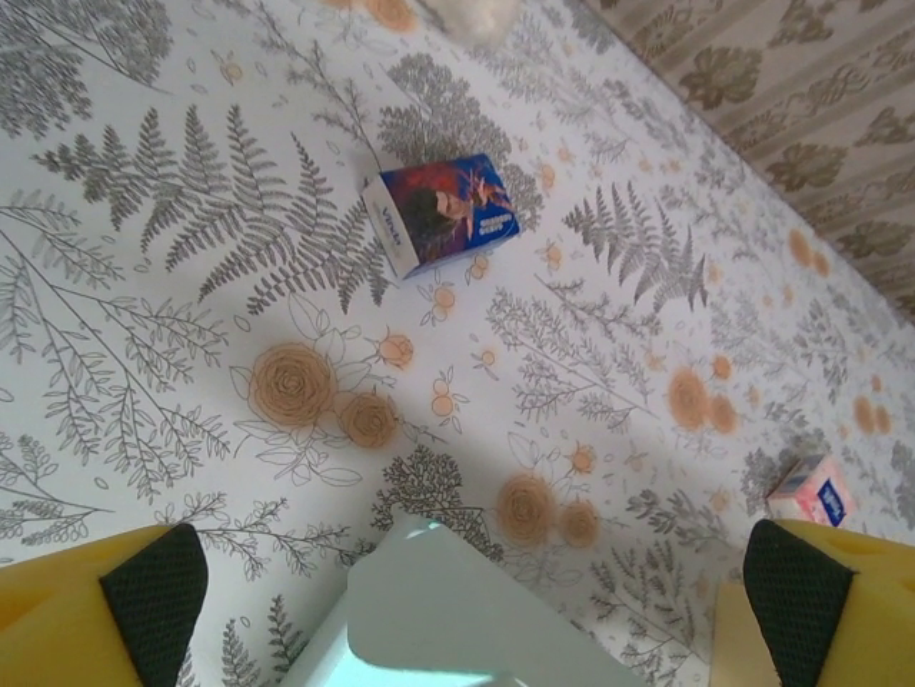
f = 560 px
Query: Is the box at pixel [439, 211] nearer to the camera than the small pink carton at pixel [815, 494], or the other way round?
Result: The box
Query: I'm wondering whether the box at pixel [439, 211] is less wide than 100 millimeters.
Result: Yes
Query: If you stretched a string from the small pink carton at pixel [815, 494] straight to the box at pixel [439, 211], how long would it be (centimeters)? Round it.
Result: 37 centimeters
